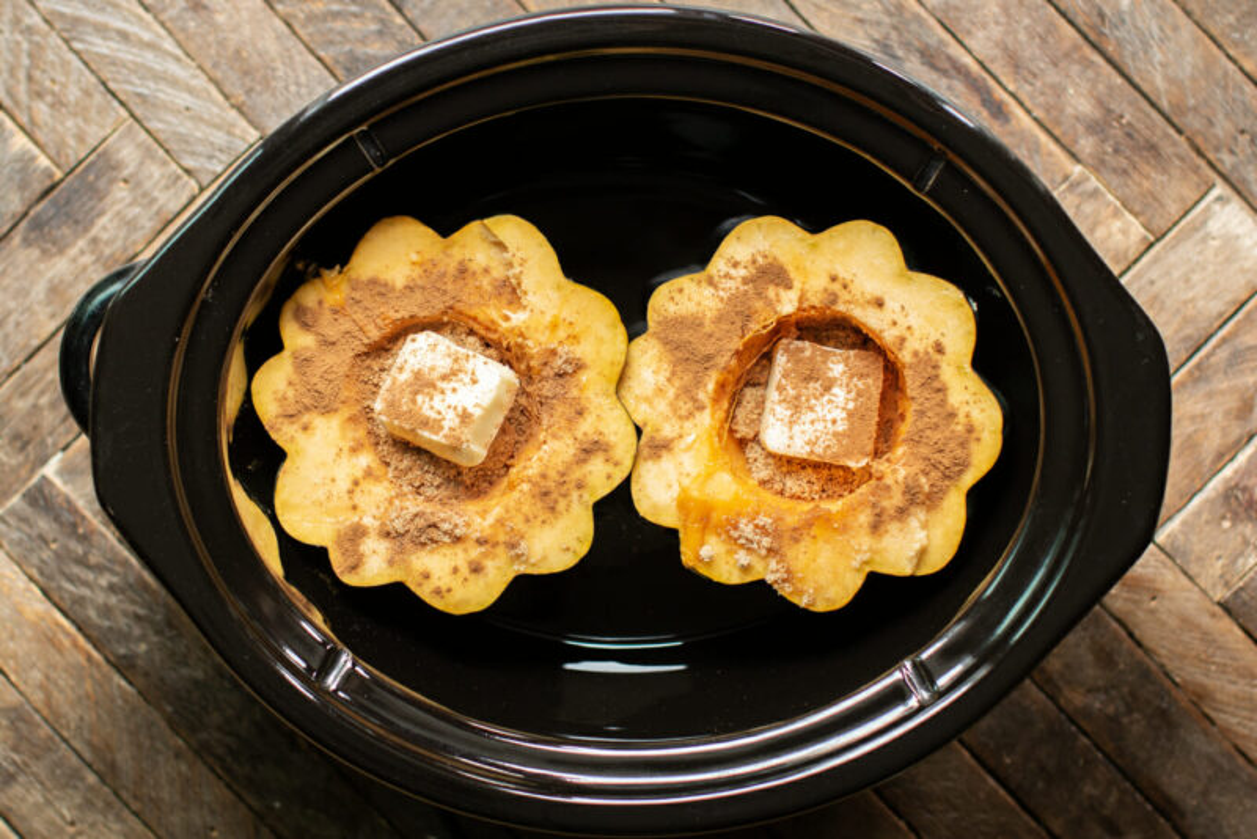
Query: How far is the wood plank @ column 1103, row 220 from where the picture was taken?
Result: Somewhere near 50.3 centimeters.
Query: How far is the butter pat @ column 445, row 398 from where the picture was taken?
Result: Somewhere near 41.5 centimeters.
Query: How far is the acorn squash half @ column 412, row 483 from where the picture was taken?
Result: Somewhere near 43.5 centimeters.
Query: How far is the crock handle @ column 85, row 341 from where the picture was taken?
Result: Somewhere near 43.5 centimeters.
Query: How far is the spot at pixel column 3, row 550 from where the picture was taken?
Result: Somewhere near 50.2 centimeters.
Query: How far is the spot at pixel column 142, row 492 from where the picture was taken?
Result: Somewhere near 38.8 centimeters.
